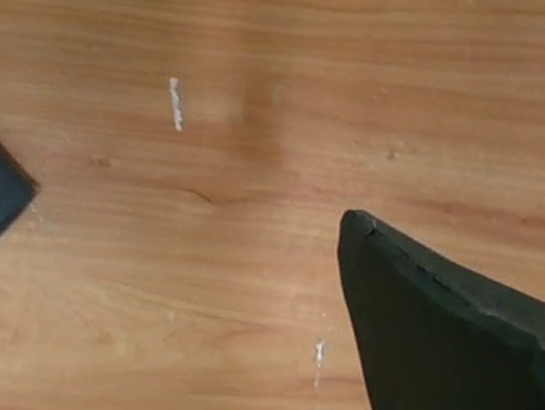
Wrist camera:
Question: Quick one: depth of pixel column 515, row 188? Round it.
Answer: 34 cm

Question: Looking at this photo, what's the depth of pixel column 278, row 292? Round it.
Answer: 34 cm

Question: How far does pixel column 4, row 188 sit from pixel column 176, row 219? Round it.
Answer: 9 cm

Question: Distance of pixel column 176, row 219 from the lens? Round it.
Answer: 33 cm

Question: Now find how far pixel column 124, row 332 is from pixel column 315, row 56. Round it.
Answer: 17 cm

Question: Need depth of pixel column 315, row 56 from the camera. Round it.
Answer: 32 cm

Question: Estimate how far from the lens pixel column 124, row 332 is. Round it.
Answer: 33 cm

